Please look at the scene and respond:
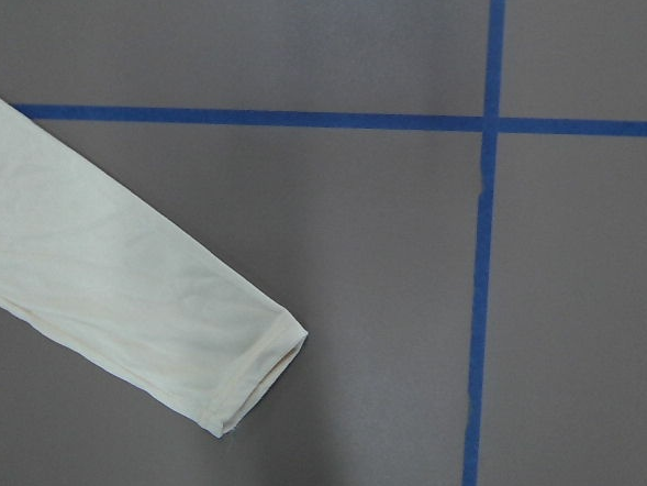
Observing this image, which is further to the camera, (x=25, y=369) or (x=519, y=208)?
(x=25, y=369)

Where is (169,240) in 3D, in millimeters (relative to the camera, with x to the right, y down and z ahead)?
(-104, -2, 346)

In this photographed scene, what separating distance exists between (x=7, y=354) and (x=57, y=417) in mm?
57

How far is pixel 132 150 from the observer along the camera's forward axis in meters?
0.346

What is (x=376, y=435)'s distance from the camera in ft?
1.140

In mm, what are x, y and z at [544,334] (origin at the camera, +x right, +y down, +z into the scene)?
(147, 61, 337)

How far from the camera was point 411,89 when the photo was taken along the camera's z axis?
333 mm

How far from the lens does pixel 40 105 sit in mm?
347

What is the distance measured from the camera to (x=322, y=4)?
333 mm

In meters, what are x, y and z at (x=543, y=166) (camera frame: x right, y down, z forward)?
(0.143, -0.050, 0.331)

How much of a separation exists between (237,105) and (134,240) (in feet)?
0.379

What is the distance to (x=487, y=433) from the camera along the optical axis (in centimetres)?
34.3

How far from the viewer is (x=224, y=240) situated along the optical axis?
346mm

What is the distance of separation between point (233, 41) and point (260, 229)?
0.125 m

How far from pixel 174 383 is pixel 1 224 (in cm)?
16.3

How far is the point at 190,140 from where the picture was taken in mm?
343

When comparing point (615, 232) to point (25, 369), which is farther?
point (25, 369)

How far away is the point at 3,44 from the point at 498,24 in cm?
33.1

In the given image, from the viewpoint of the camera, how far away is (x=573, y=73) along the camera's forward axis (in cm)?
32.7

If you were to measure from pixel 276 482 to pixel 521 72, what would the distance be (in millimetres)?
322
